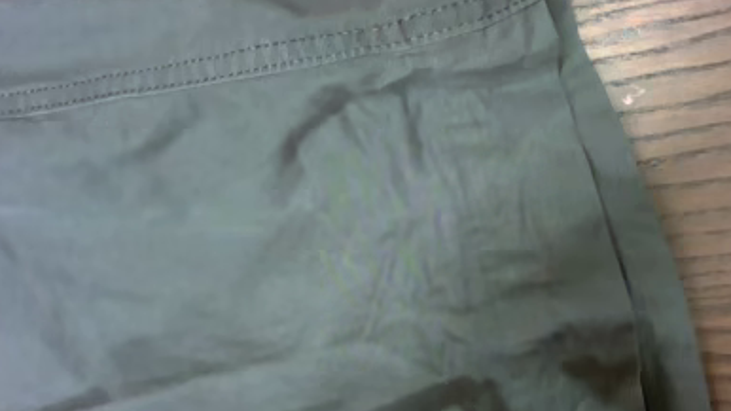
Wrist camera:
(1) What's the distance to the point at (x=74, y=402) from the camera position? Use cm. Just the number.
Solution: 30.2
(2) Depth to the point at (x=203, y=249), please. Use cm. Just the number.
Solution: 27.3
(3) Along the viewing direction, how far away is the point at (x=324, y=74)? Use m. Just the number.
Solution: 0.246
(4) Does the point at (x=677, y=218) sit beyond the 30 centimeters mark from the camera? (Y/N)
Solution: N.
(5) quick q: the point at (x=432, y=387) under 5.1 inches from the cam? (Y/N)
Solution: N.
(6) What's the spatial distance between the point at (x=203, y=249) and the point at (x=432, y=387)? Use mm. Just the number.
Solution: 114
